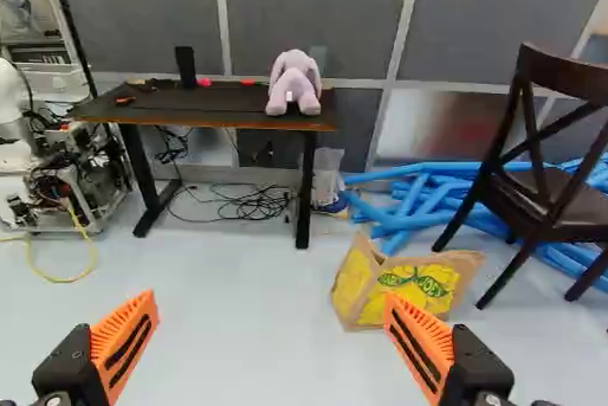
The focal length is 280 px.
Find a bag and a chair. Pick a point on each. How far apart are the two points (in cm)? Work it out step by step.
Bag: at (416, 283), depth ≈ 102.9 cm
Chair: at (592, 223), depth ≈ 94.3 cm
Gap in the image plane ≈ 61.9 cm
Depth gap = 102.9 − 94.3 = 8.6 cm
Straight-line distance = √(gap in the image plane² + depth gap²) = √(61.9² + 8.6²) = 62.5 cm
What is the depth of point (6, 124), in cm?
114.2
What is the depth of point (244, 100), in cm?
125.7
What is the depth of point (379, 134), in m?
1.624
